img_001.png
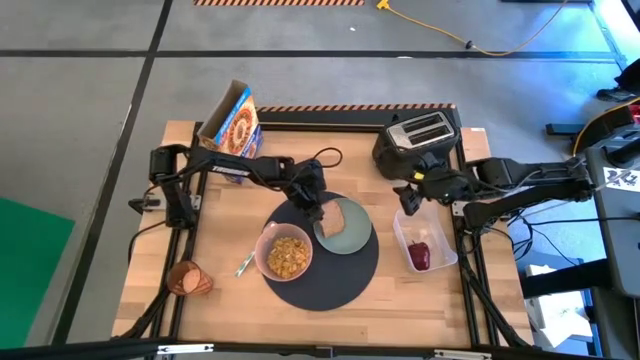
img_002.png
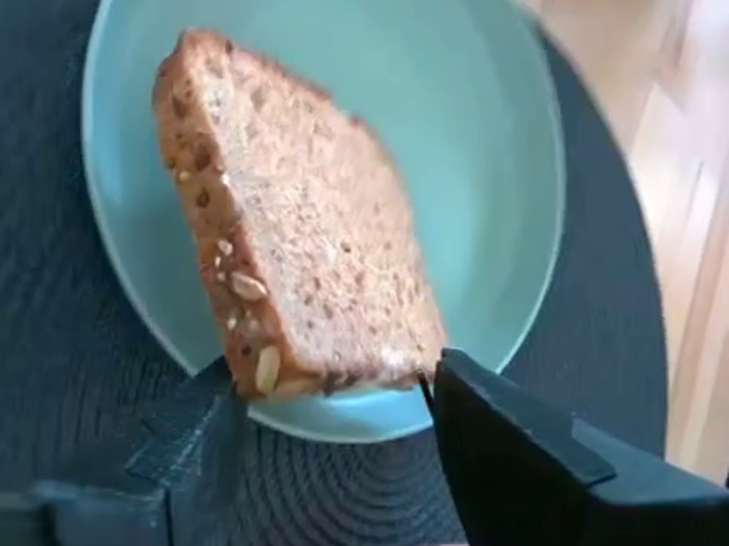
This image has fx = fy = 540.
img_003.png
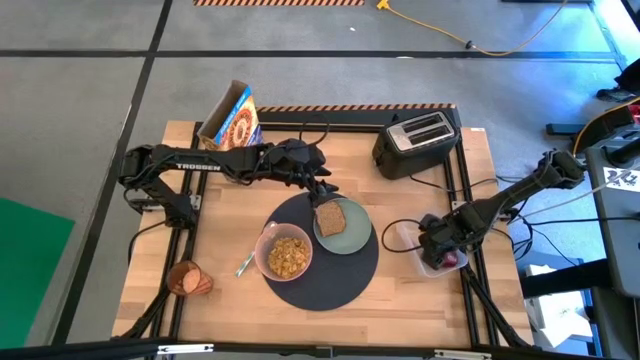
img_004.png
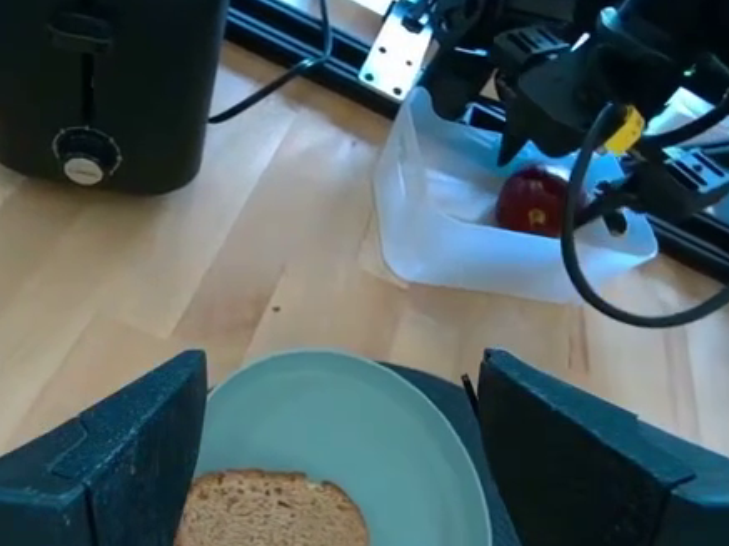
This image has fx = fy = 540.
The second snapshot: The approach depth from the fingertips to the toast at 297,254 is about 1.1 centimeters.
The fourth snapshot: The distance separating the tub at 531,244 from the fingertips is 30.7 centimeters.
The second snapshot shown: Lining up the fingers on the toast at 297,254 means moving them 0.8 centimeters left and 2.1 centimeters up.
